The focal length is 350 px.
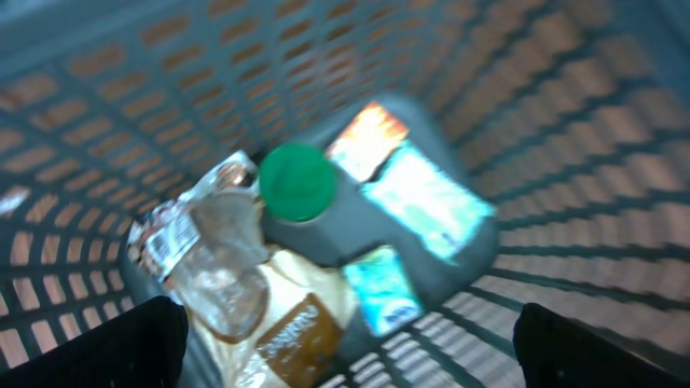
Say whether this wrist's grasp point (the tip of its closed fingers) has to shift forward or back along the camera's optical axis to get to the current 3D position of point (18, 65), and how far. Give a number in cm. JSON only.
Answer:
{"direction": "forward", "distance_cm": 6.1}

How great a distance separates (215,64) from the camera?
0.22 m

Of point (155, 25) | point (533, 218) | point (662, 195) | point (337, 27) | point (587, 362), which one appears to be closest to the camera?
point (587, 362)

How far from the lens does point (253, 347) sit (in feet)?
0.99

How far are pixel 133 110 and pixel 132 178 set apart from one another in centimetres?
8.8

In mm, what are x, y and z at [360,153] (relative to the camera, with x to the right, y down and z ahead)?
(14, -43, 361)

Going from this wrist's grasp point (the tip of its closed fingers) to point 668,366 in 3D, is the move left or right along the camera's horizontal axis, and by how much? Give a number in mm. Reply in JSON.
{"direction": "right", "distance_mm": 147}

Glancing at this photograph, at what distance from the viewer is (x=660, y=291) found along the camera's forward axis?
19.7cm

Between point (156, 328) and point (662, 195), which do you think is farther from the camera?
point (662, 195)

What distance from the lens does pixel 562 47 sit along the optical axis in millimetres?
220

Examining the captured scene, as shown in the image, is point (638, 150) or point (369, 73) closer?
point (638, 150)

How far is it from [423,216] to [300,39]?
8.07 inches

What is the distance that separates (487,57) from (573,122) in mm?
82

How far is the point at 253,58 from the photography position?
0.24 m

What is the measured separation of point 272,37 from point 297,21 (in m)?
0.02

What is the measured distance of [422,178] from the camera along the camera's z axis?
1.181 ft

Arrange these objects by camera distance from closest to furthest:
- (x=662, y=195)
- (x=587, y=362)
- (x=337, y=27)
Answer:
1. (x=587, y=362)
2. (x=662, y=195)
3. (x=337, y=27)

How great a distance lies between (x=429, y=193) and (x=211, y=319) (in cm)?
24.2

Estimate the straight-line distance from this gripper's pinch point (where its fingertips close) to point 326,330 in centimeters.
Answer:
24.0

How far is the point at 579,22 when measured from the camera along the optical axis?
202 millimetres

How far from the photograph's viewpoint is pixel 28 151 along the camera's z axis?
0.20 meters

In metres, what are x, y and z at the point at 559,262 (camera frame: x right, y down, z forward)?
(0.173, 0.055, 0.283)

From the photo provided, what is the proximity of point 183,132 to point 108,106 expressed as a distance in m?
0.07

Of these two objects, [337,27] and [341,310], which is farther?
[341,310]

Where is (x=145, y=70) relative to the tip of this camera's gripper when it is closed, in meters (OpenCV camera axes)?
(-0.113, -0.104, 0.101)

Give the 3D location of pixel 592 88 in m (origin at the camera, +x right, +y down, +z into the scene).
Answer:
(0.154, -0.066, 0.217)

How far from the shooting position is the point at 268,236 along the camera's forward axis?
0.37m
